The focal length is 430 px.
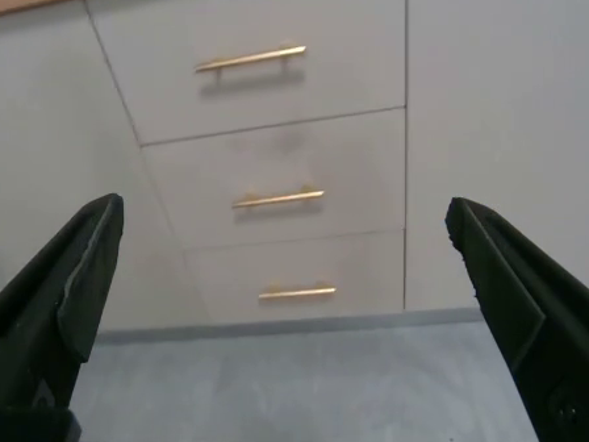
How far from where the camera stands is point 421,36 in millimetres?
603

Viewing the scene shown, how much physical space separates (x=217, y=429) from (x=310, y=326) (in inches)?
11.65

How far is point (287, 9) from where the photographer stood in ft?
1.865

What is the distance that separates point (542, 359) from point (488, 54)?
63.6 centimetres

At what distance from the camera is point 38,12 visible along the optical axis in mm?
542

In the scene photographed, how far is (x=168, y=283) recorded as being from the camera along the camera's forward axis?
35.39 inches

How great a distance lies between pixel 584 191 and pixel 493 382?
38.9cm

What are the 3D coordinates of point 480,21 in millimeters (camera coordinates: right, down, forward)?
(248, -268, 596)

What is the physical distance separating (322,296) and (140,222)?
0.409 metres

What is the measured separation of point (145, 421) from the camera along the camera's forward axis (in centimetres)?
89.5

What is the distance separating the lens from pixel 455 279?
3.030 feet

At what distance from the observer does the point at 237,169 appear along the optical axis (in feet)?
2.359

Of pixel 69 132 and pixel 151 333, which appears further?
pixel 151 333

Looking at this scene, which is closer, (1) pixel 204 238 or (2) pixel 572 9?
(2) pixel 572 9

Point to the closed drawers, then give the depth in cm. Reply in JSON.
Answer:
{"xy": [272, 154], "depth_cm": 70.5}

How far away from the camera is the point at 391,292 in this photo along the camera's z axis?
36.32 inches

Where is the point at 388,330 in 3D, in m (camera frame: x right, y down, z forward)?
(0.204, 0.241, 0.966)
